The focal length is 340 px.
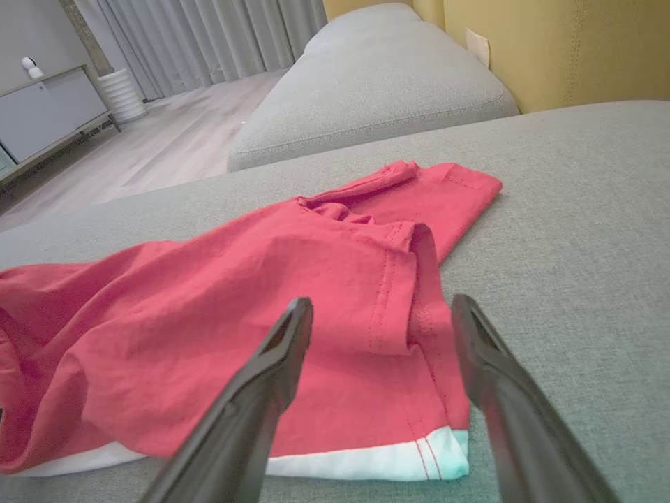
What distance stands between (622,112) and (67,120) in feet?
9.934

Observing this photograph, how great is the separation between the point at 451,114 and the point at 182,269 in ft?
1.712

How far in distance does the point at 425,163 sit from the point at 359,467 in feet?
0.888

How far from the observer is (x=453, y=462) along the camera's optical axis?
127 millimetres

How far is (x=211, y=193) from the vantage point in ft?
1.327

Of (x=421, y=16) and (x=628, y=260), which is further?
(x=421, y=16)

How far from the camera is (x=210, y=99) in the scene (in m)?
3.107

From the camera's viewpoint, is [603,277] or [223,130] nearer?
[603,277]

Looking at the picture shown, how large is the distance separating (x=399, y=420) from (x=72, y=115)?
10.199 ft

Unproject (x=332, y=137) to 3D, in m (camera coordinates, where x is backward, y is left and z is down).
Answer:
(-0.622, 0.002, -0.198)

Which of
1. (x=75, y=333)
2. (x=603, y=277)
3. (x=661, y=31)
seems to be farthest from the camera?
(x=661, y=31)

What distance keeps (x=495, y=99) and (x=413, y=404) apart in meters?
0.597

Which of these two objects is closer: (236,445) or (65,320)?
(236,445)

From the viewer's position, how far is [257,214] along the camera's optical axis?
23.1cm

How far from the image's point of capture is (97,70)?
3112 mm

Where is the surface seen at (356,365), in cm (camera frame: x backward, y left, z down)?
(-16.9, -1.1, 5.7)

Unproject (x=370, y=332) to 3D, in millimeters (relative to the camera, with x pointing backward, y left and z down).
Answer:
(-159, -17, 38)

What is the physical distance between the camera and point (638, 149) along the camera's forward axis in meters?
0.270

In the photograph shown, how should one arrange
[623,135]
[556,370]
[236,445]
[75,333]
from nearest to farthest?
[236,445]
[556,370]
[75,333]
[623,135]

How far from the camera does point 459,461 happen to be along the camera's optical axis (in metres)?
0.127

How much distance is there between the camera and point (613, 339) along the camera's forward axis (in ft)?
0.493

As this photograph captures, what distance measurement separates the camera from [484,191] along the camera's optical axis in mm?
245

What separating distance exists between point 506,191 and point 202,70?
13.314ft
